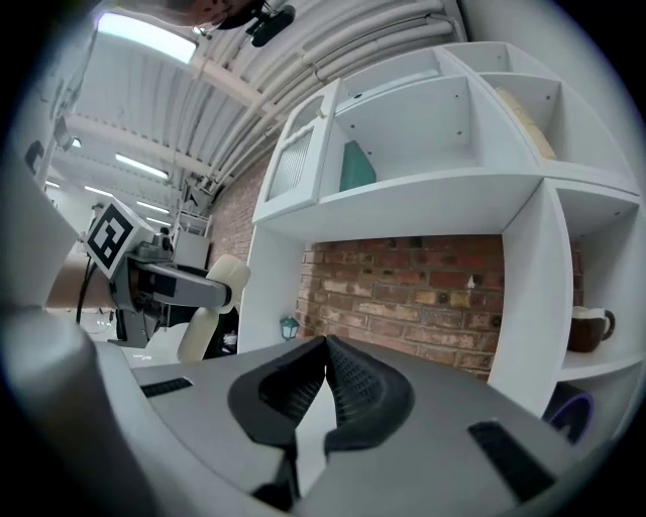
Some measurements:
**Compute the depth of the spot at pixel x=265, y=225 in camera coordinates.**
Looks like 53.2 centimeters.

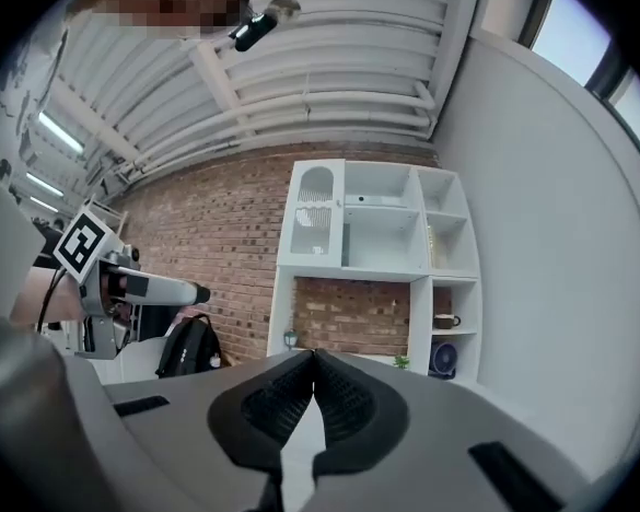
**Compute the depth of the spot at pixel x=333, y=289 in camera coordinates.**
Looks like 106.4 centimeters.

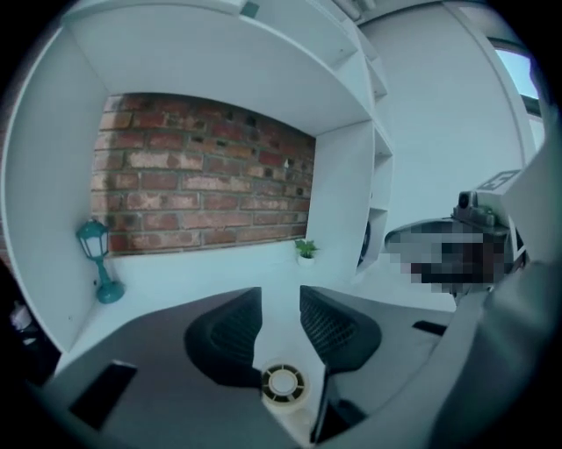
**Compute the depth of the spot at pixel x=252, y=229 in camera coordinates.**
Looks like 52.0 centimeters.

